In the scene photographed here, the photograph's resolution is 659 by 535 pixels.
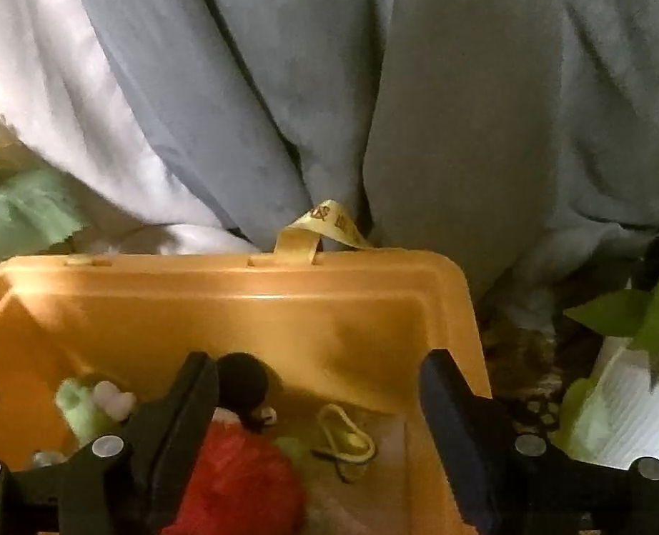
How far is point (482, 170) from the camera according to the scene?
0.725ft

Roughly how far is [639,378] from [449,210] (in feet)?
0.46

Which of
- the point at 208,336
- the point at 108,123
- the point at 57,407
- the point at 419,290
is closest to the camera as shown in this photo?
the point at 419,290

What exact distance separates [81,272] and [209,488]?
14.8cm

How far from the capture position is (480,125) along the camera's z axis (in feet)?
0.66

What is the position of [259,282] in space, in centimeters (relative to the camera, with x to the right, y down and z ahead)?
(-3.6, 0.8, 22.5)

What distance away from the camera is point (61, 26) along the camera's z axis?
26.9cm

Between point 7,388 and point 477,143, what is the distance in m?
0.32

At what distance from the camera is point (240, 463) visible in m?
0.17

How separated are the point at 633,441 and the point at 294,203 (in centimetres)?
24.8

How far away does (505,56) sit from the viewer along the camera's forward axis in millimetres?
171

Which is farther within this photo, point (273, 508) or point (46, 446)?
point (46, 446)

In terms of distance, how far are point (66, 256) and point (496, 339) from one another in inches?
12.48

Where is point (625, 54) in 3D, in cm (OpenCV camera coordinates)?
(18.6, -12.9, 20.4)

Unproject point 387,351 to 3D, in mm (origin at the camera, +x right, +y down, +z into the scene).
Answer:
(32, 48, 244)

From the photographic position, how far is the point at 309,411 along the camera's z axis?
0.28 metres

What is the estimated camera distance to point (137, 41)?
21.0cm

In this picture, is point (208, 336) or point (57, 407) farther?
point (57, 407)

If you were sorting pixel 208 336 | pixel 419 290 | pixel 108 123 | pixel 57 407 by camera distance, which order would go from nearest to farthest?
pixel 419 290
pixel 208 336
pixel 57 407
pixel 108 123

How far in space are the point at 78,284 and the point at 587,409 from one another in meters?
0.28

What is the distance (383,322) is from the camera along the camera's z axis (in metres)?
0.23

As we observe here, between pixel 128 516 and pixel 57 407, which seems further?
pixel 57 407

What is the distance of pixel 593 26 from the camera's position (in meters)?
0.21
